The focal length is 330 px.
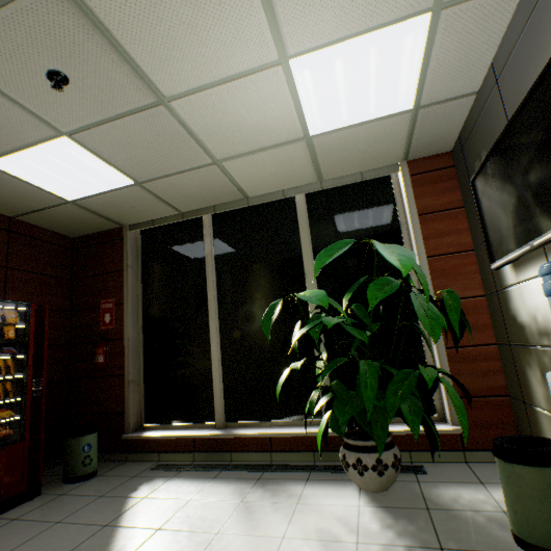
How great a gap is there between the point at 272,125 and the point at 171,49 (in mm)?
1123

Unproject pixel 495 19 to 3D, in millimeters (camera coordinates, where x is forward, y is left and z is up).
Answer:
(2294, -1463, 1715)

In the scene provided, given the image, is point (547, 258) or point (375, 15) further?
point (547, 258)

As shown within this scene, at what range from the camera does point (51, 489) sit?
11.6 ft

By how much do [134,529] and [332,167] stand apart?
3.98 meters

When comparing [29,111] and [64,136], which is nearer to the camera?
[29,111]

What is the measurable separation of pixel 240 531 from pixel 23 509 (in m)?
2.28

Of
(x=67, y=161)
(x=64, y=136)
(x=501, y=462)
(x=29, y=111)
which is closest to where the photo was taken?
(x=501, y=462)

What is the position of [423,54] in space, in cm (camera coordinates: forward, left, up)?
(252, -109, 164)

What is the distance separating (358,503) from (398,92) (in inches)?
134

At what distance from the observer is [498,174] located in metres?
2.60

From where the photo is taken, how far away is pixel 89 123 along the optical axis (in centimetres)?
275

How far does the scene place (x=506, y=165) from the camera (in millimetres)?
2449

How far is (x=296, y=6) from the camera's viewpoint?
202 cm

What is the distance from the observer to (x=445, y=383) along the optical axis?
2.81m

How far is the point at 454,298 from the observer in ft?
10.4

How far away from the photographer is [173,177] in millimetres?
3760

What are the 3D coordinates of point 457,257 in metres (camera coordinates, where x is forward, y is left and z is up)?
(3.73, -1.98, 0.20)

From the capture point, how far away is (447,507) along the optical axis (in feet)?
8.38

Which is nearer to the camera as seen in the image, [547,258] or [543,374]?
[547,258]

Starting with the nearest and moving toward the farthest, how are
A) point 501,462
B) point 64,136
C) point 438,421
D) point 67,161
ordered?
point 501,462
point 64,136
point 67,161
point 438,421

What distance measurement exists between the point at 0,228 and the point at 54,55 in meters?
3.02

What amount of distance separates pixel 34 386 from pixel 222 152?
3.19m
